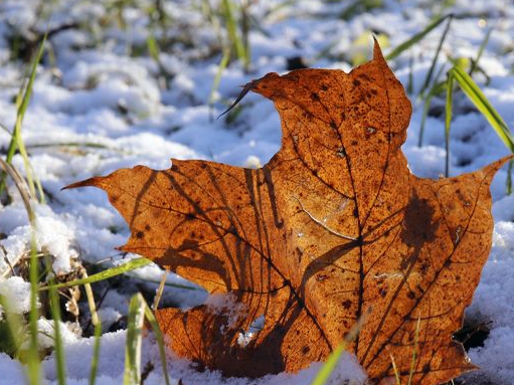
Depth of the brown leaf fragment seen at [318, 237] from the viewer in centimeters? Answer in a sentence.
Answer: The brown leaf fragment seen at [318, 237] appears at a camera distance of 36.1cm.
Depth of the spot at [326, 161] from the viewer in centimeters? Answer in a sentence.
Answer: The spot at [326, 161] appears at a camera distance of 35.3cm.
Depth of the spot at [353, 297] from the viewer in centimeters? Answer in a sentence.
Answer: The spot at [353, 297] appears at a camera distance of 36.8cm.
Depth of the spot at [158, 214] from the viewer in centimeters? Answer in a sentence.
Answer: The spot at [158, 214] appears at a camera distance of 35.4cm.
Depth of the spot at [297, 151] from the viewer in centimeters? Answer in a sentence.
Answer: The spot at [297, 151] appears at a camera distance of 35.1cm.
